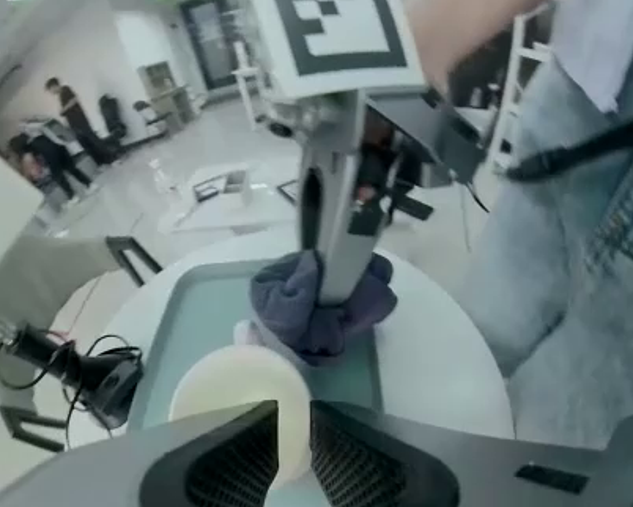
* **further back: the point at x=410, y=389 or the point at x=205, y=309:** The point at x=205, y=309
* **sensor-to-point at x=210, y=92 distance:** 4513 mm
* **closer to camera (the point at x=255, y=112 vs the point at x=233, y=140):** The point at x=233, y=140
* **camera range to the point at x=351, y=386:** 186 mm
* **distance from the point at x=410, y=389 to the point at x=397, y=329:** 60 mm
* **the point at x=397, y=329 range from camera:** 226 mm
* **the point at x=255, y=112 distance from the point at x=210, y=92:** 2210 mm
